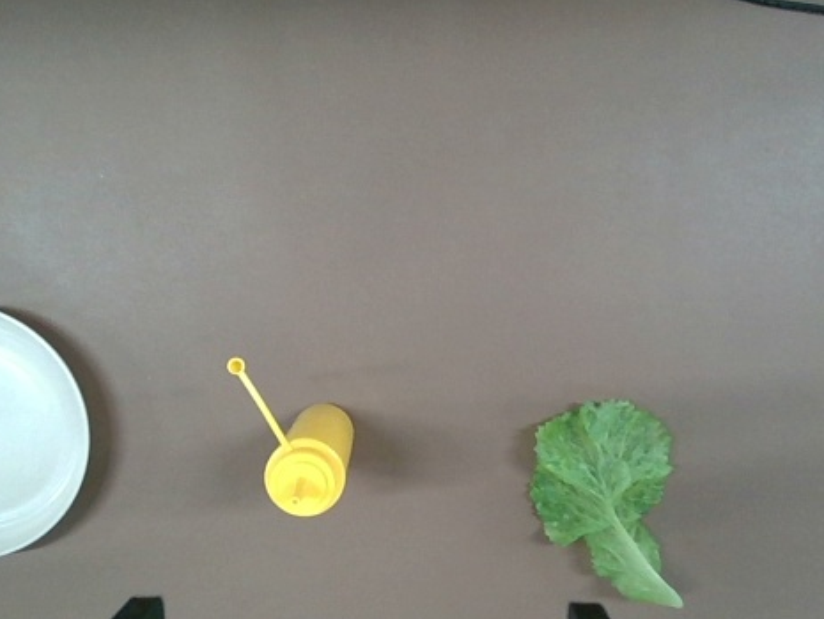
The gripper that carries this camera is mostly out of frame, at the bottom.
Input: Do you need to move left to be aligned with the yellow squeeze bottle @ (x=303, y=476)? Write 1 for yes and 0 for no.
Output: 1
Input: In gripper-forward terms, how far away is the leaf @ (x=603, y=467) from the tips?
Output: 36.1 centimeters from the fingertips.
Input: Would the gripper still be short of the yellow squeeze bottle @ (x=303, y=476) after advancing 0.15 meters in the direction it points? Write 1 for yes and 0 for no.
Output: 1
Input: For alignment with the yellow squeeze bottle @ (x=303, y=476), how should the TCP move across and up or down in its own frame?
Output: It's 5.2 centimeters left and 2.9 centimeters down in the gripper's frame.
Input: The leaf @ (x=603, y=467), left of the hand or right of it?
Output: Hmm, right.
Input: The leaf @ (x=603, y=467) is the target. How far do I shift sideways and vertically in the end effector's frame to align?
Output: To line the gripper up with the leaf @ (x=603, y=467) in its own frame, it should move 15.8 centimeters right and 5.9 centimeters down.
